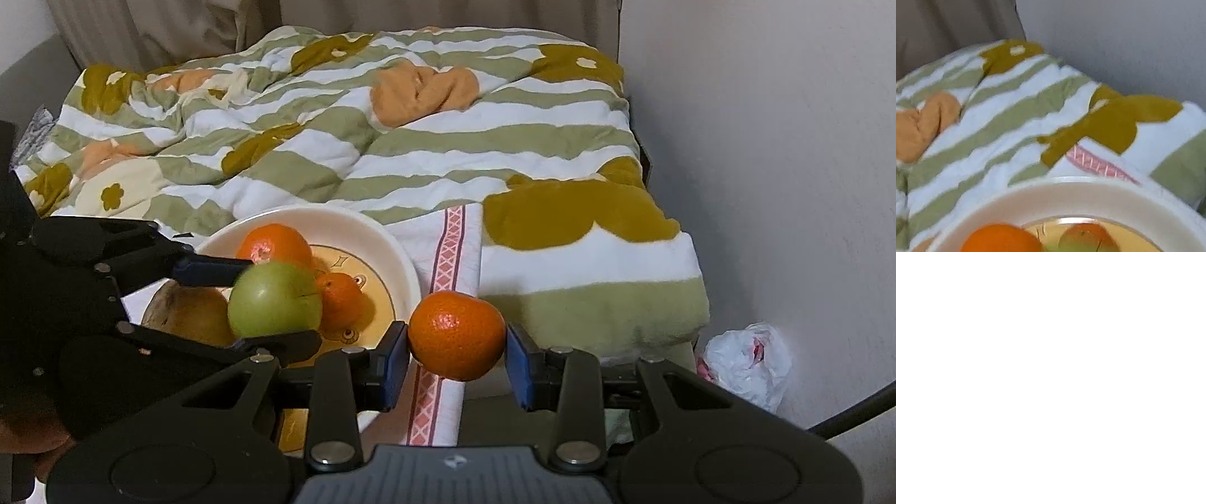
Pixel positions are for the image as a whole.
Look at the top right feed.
farther target (pixel <931, 180>, pixel <1109, 4>):
Pixel <1109, 4>
Euclidean distance pixel <1175, 181> to pixel <1109, 4>:
56.9 centimeters
pixel <1175, 181> camera range:
39.4 centimeters
